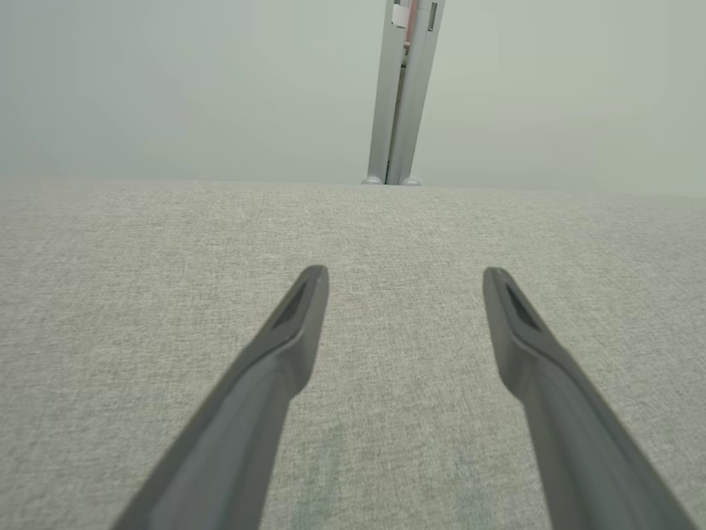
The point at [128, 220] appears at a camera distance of 25.6cm.
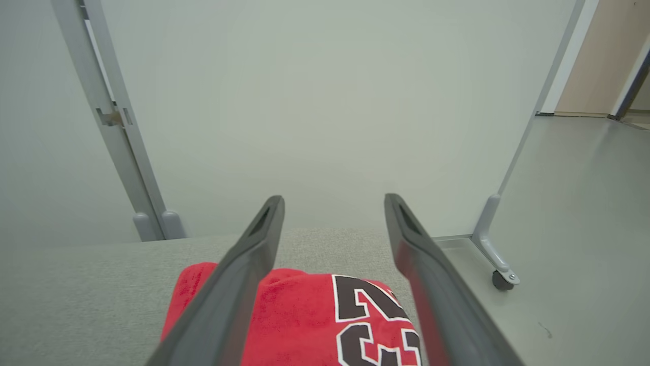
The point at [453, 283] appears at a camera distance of 6.7cm.
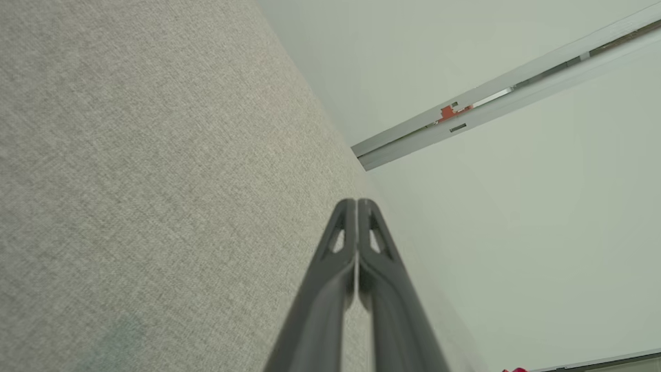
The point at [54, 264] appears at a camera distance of 13.3cm.
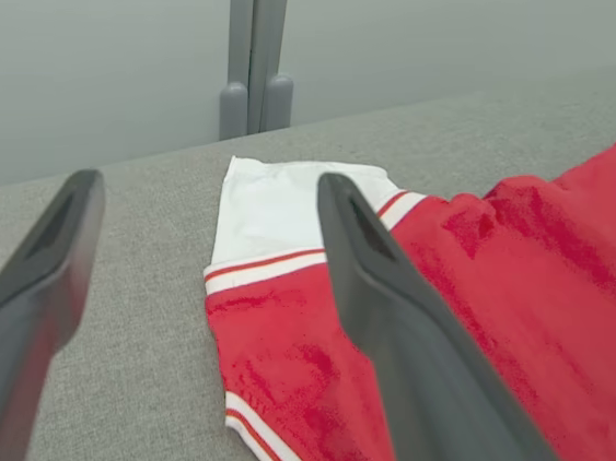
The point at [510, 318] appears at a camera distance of 34.4cm.
